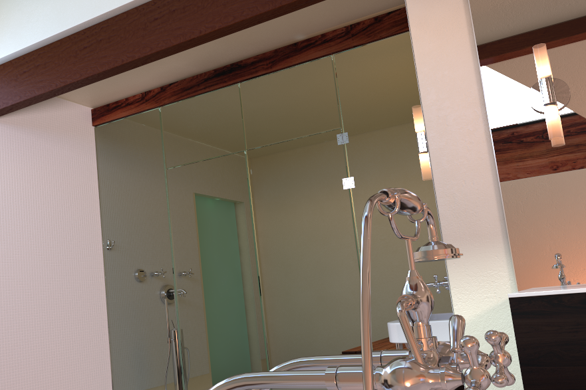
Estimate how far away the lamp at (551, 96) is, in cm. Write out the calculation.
Edges: (543, 43), (563, 145)
Real size ≈ 35.7 cm
Size in pixels = √((563 - 543)² + (145 - 43)²) = 104 px
Focal length ≈ 590 px
Depth = focal length × real size / size in pixels = 590 × 35.7 / 104 = 202.5 cm
